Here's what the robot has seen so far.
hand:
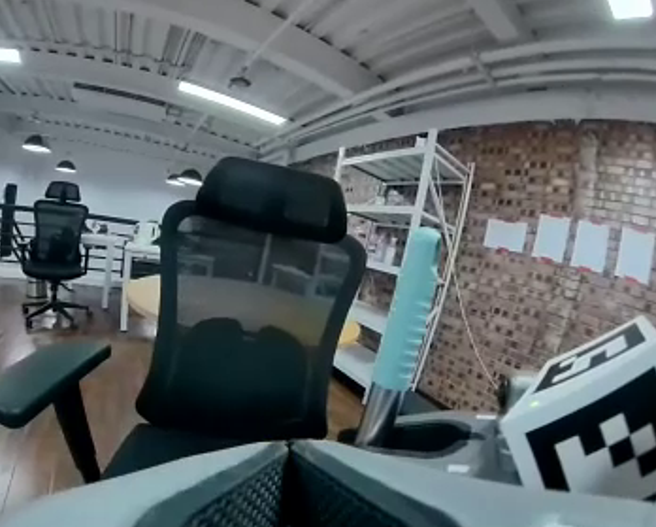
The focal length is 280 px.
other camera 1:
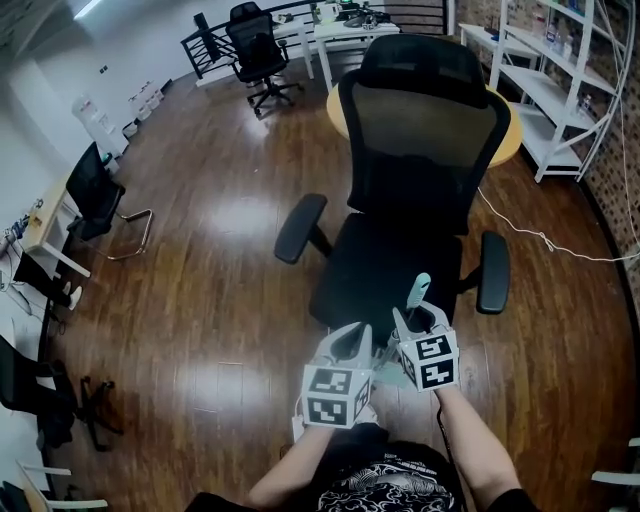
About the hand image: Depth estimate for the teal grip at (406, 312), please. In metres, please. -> 0.15
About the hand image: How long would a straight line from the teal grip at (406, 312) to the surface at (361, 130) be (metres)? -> 3.65
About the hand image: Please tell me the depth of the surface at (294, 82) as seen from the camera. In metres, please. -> 3.16
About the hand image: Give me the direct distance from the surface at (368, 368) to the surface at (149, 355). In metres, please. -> 1.72
